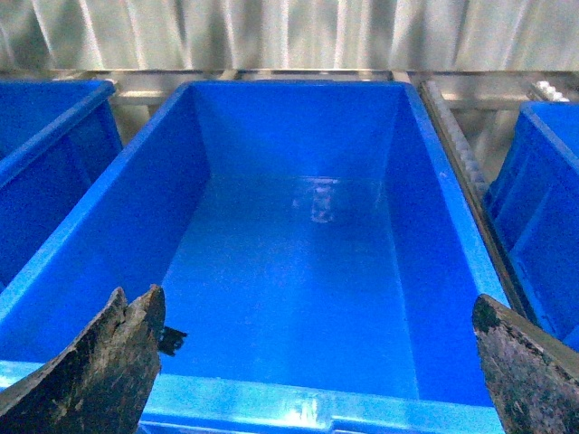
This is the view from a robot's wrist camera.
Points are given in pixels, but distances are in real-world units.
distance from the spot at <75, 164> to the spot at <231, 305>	30 cm.
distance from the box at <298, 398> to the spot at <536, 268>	36 cm.
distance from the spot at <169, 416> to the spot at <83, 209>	22 cm.
